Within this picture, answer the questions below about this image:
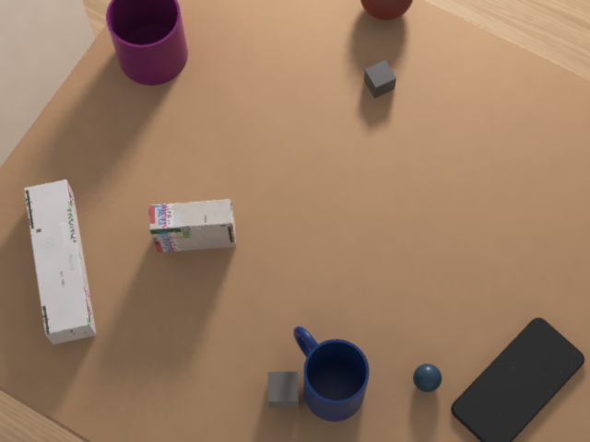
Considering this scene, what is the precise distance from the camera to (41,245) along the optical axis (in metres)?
1.229

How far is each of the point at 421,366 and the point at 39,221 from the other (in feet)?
1.478

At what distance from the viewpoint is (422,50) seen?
136.3cm

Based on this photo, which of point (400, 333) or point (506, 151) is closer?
point (400, 333)

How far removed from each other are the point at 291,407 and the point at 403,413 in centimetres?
12.0

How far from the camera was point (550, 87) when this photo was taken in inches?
52.90

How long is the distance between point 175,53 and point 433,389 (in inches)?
19.25

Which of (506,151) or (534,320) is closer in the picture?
(534,320)

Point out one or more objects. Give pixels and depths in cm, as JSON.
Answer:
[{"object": "mug", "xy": [332, 376], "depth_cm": 121.2}, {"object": "cube", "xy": [283, 389], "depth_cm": 117.8}]

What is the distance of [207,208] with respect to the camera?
120.9 cm

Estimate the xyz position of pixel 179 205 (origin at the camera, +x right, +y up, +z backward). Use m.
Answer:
(-0.126, 0.017, -1.211)

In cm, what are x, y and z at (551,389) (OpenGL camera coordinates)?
(27.7, -18.1, -120.1)

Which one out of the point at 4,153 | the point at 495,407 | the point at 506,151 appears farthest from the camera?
the point at 4,153

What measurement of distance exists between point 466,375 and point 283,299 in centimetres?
21.8

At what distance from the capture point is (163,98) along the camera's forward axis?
134.2 centimetres

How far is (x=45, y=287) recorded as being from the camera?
1.211 m

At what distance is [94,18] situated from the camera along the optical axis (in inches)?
85.43

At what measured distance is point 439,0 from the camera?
218.0 centimetres
